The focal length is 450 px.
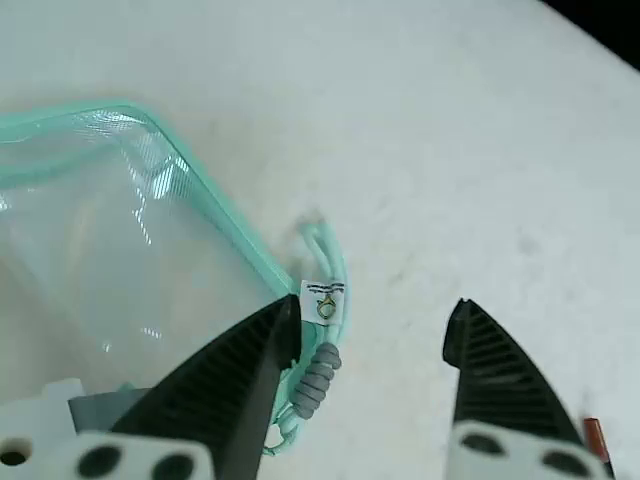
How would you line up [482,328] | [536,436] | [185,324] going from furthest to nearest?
[185,324], [482,328], [536,436]

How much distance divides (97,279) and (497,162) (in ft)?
0.94

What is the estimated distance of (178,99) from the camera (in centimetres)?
32.0

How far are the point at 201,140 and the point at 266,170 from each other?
0.163 ft

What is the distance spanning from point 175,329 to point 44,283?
0.09 meters

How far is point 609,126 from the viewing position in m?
0.35

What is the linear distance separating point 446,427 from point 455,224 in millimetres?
136

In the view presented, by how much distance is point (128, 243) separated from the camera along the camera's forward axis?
0.964 feet

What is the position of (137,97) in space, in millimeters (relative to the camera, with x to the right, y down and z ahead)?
(-134, -100, 317)

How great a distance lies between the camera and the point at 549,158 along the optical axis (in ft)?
1.11

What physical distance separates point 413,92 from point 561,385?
232 mm

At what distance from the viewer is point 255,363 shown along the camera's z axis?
103 mm

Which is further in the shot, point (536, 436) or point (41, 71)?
point (41, 71)

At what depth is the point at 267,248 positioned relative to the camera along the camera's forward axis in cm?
30.3

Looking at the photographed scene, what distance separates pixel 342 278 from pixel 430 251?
0.221ft

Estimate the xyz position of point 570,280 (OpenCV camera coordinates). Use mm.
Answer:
(172, 29, 322)

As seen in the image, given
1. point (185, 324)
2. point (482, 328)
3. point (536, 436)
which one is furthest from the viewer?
point (185, 324)

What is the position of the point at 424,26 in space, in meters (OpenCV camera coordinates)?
(0.075, -0.168, 0.355)

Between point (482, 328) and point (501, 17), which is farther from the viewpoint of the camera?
point (501, 17)

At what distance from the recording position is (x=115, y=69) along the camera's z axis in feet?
1.05

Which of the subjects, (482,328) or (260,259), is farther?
(260,259)

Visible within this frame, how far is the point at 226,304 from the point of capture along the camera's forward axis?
0.29 meters

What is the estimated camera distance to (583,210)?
0.33m
